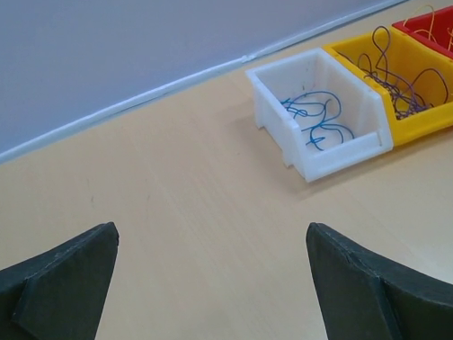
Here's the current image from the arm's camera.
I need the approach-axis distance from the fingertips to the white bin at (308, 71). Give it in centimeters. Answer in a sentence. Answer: Along where the gripper points, the separation between its tips and the white bin at (308, 71) is 37 centimeters.
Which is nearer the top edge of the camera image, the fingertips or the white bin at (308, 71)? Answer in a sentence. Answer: The white bin at (308, 71) is closer to the top edge than the fingertips.
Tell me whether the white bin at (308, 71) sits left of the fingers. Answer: no
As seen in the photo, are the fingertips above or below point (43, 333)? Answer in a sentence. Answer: The fingertips appear above point (43, 333) in the photo.
